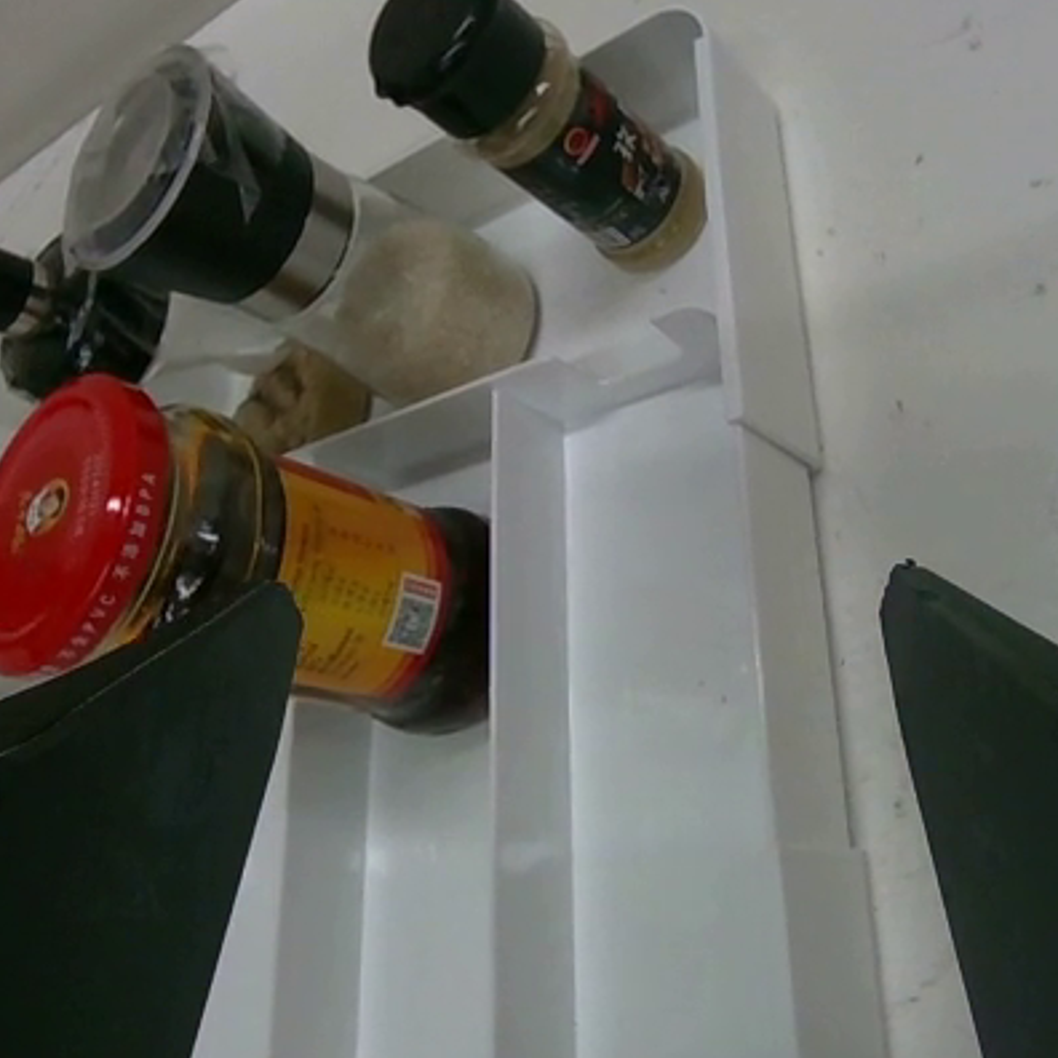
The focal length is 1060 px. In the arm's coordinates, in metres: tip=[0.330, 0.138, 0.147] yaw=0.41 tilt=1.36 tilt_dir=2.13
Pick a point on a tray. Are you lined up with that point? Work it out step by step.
Tray: at (602, 891)
Where the gripper would land if it went straight down: (920, 727)
Gap right in the image ≈ -0.089 m
Gap up in the image ≈ -0.031 m
Image right, in the arm's axes = (cos(yaw), sin(yaw)) = (cos(0.41), sin(0.41)) = (0.917, 0.399)
Image up, in the arm's axes = (-sin(yaw), cos(yaw)) = (-0.399, 0.917)
Move = gap right × image right + gap up × image up = -0.089 × (0.917, 0.399) + (-0.031) × (-0.399, 0.917) = (-0.069, -0.064) m
New position = tip + move = (0.330, 0.138) + (-0.069, -0.064) = (0.261, 0.074) m
Length of the move = √((-0.069)² + (-0.064)²) = 0.094 m
Lined up (within 0.02 m)? 0.094 ≥ 0.02, so no
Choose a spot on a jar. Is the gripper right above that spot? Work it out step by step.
Jar: at (126, 516)
Where the gripper would land if it went straight down: (920, 727)
Gap right in the image ≈ -0.101 m
Gap up in the image ≈ 0.033 m
Image right, in the arm's axes = (cos(yaw), sin(yaw)) = (cos(0.41), sin(0.41)) = (0.917, 0.399)
Image up, in the arm's axes = (-sin(yaw), cos(yaw)) = (-0.399, 0.917)
Move = gap right × image right + gap up × image up = -0.101 × (0.917, 0.399) + 0.033 × (-0.399, 0.917) = (-0.106, -0.010) m
New position = tip + move = (0.330, 0.138) + (-0.106, -0.010) = (0.224, 0.128) m
Length of the move = √((-0.106)² + (-0.010)²) = 0.106 m
Lined up (within 0.02 m)? 0.106 ≥ 0.02, so no
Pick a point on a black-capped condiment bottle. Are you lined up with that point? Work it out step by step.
Black-capped condiment bottle: at (460, 52)
Where the gripper would land if it went straight down: (920, 727)
Gap right in the image ≈ -0.048 m
Gap up in the image ≈ 0.146 m
Image right, in the arm's axes = (cos(yaw), sin(yaw)) = (cos(0.41), sin(0.41)) = (0.917, 0.399)
Image up, in the arm's axes = (-sin(yaw), cos(yaw)) = (-0.399, 0.917)
Move = gap right × image right + gap up × image up = -0.048 × (0.917, 0.399) + 0.146 × (-0.399, 0.917) = (-0.102, 0.115) m
New position = tip + move = (0.330, 0.138) + (-0.102, 0.115) = (0.228, 0.253) m
Length of the move = √((-0.102)² + 0.115²) = 0.154 m
Lined up (within 0.02 m)? 0.154 ≥ 0.02, so no
